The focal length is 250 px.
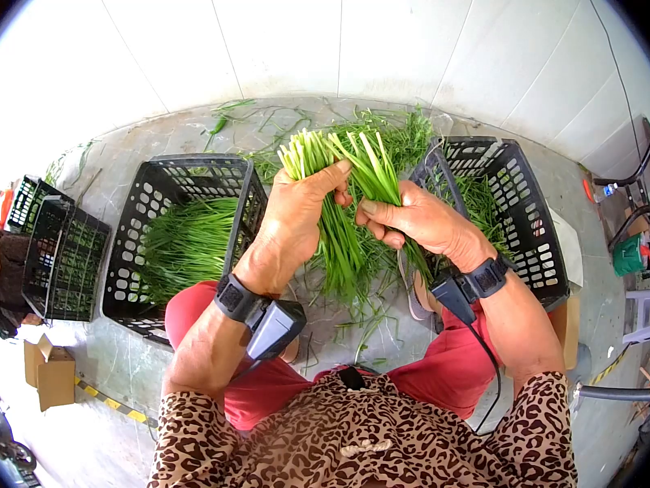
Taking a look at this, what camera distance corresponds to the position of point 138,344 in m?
0.623

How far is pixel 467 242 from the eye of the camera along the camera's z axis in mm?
228

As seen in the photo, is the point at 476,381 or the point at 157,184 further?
the point at 157,184

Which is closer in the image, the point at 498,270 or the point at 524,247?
the point at 498,270

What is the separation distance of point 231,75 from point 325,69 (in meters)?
0.355

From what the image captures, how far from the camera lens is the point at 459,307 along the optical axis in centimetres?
25.4

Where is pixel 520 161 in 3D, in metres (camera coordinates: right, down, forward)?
(0.573, -0.245, 0.535)

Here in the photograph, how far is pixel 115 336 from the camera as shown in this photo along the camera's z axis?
0.626 metres

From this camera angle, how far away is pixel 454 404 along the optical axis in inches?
10.99

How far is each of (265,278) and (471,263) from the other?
0.215 meters

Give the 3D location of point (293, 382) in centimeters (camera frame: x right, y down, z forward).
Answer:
(-5.2, 23.0, 36.7)

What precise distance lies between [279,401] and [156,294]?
51.3 centimetres

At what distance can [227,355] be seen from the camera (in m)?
0.232

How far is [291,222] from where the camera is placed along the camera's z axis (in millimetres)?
214

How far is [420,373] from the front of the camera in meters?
0.351

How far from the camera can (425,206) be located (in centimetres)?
23.6

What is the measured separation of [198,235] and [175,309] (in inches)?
16.19

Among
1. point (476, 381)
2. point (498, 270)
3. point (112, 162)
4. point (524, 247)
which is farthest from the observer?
point (112, 162)

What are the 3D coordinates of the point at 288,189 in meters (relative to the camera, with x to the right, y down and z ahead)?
(-0.033, -0.049, 0.222)

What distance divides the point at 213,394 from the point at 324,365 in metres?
0.459

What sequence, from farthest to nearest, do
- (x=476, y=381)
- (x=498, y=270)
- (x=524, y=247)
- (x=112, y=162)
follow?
(x=112, y=162) > (x=524, y=247) > (x=476, y=381) > (x=498, y=270)

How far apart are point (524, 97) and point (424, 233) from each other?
1.130 meters
